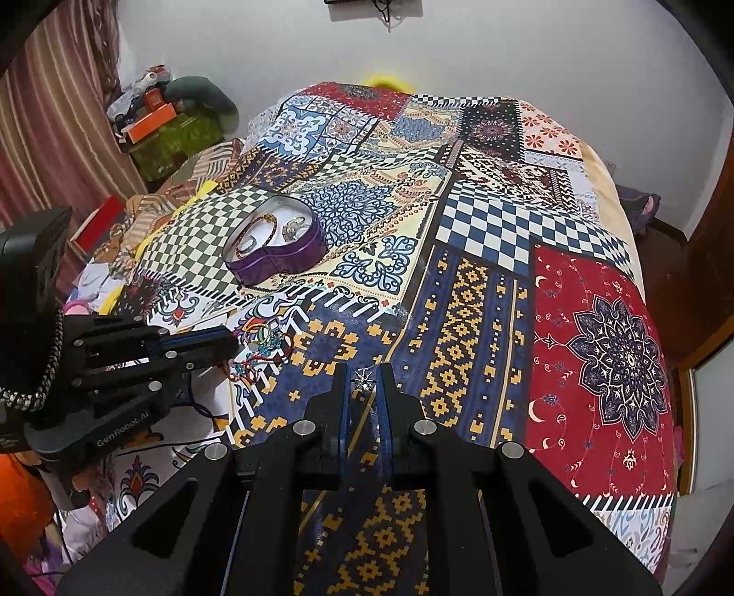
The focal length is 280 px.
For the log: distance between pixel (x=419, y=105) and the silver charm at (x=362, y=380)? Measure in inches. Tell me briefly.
They're about 28.0 inches apart.
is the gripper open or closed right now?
it's nearly closed, with just a small gap between the two jaws.
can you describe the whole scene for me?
a bed covered in a patchwork-style print of checks, florals and mandalas fills most of the view, with a purple container holding jewelry and a tangle of colorful beaded pieces on it. black gripper jaws come in from the bottom with a small silvery star-like piece at their tips, and another black gripper is on the left. behind are a plain pale wall, a striped curtain and a pile of stuff in the corner.
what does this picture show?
a black gripper reaches over a bed with a colorful patchwork-print cover, where some jewelry and a purple container are lying.
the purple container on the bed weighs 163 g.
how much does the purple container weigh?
163 g
